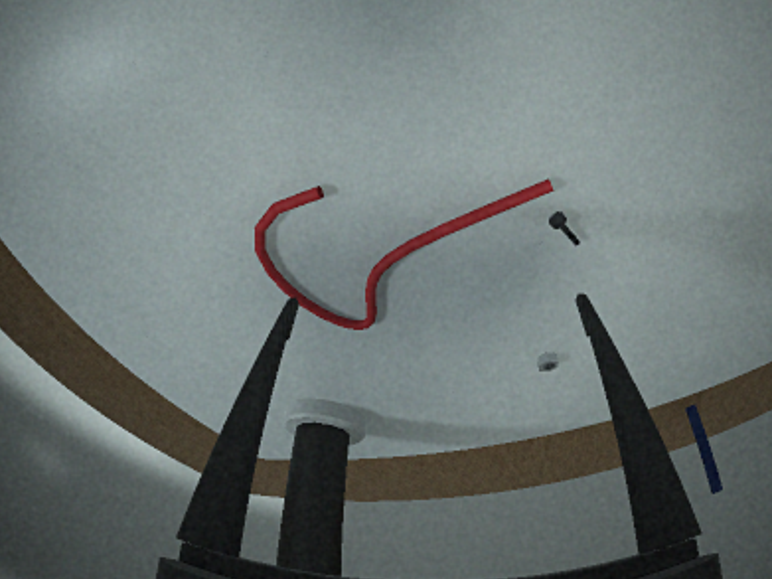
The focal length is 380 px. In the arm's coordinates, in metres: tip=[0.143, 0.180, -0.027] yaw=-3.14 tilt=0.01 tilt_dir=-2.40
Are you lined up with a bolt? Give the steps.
Bolt: at (557, 222)
Where the gripper would land: (434, 196)
Error right in the image ≈ 0.066 m
Error up in the image ≈ -0.011 m
Image right, in the arm's axes = (cos(yaw), sin(yaw)) = (cos(-3.14), sin(-3.14)) = (-1.000, -0.002)
Image up, in the arm's axes = (-sin(yaw), cos(yaw)) = (0.002, -1.000)
Move = error right × image right + error up × image up = 0.066 × (-1.000, -0.002) + (-0.011) × (0.002, -1.000) = (-0.066, 0.011) m
New position = tip + move = (0.143, 0.180) + (-0.066, 0.011) = (0.077, 0.191) m
Length of the move = √((-0.066)² + 0.011²) = 0.067 m
Lined up (within 0.02 m)? 0.067 ≥ 0.02, so no
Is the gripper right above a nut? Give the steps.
Nut: at (547, 362)
Where the gripper would land: (434, 196)
Error right in the image ≈ 0.090 m
Error up in the image ≈ -0.151 m
Image right, in the arm's axes = (cos(yaw), sin(yaw)) = (cos(-3.14), sin(-3.14)) = (-1.000, -0.002)
Image up, in the arm's axes = (-sin(yaw), cos(yaw)) = (0.002, -1.000)
Move = error right × image right + error up × image up = 0.090 × (-1.000, -0.002) + (-0.151) × (0.002, -1.000) = (-0.090, 0.151) m
New position = tip + move = (0.143, 0.180) + (-0.090, 0.151) = (0.053, 0.331) m
Length of the move = √((-0.090)² + 0.151²) = 0.176 m
Lined up (within 0.02 m)? 0.176 ≥ 0.02, so no
